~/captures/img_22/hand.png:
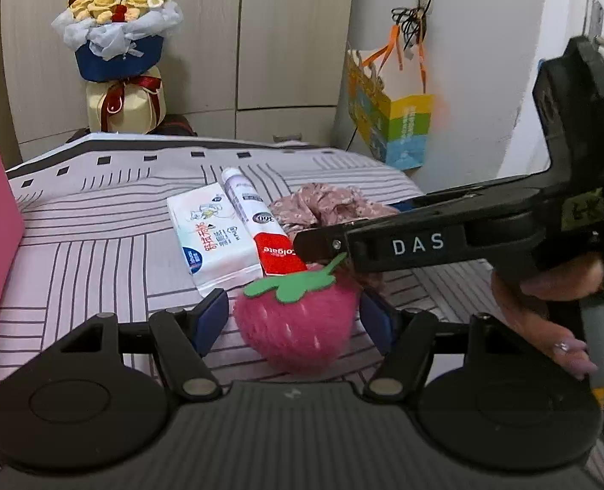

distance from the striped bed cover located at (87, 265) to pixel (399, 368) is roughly 0.207 m
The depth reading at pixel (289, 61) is 0.846 m.
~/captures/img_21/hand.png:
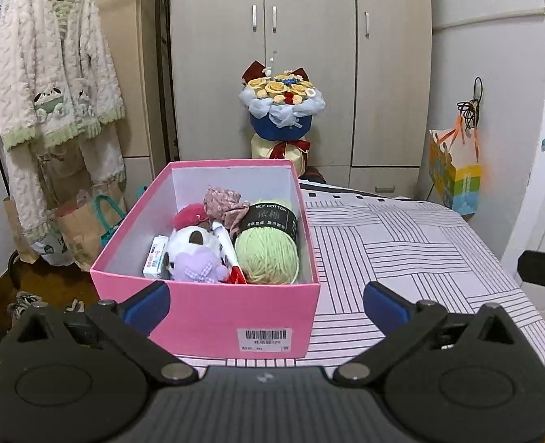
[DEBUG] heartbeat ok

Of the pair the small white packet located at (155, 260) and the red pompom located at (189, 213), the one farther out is the red pompom.
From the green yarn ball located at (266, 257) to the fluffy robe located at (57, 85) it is 0.962 m.
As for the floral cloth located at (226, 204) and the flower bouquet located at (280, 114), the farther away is the flower bouquet.
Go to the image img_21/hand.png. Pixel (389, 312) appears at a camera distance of 0.111 m.
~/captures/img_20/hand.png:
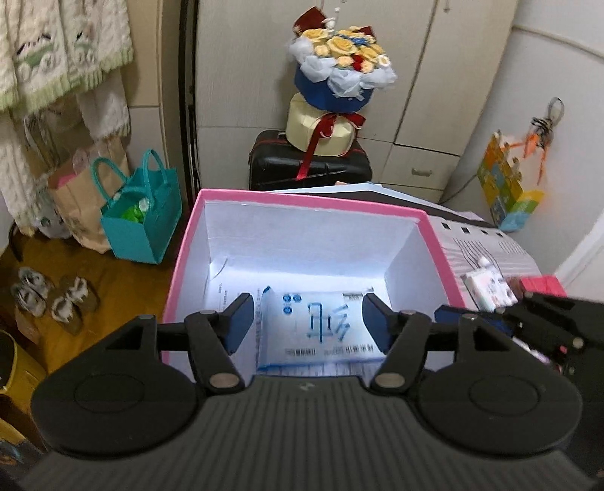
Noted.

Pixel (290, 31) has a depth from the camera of 0.672 m.
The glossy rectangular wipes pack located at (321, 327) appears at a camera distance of 0.254 m.
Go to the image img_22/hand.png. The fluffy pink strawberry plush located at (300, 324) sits 0.136 m from the camera.
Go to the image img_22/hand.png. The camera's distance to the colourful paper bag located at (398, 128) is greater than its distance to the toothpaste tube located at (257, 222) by 0.393 m.
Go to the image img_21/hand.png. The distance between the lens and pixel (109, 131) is 1.145 m.
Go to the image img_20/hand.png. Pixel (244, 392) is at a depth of 0.055 m.
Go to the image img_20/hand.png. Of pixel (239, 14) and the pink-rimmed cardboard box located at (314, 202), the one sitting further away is pixel (239, 14).
